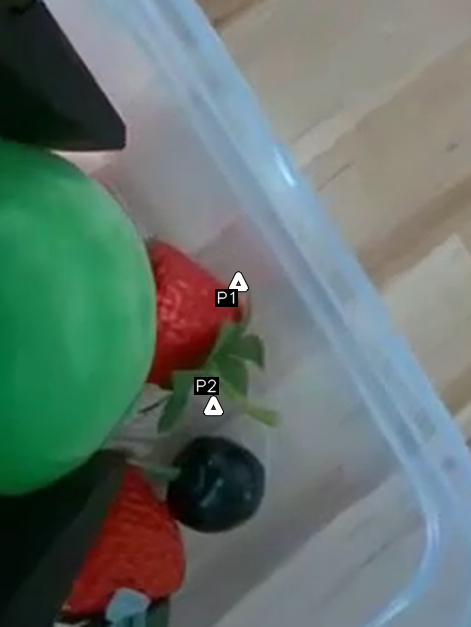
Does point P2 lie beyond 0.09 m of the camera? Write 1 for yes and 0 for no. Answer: 1
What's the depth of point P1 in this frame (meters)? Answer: 0.189
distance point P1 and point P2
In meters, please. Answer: 0.035
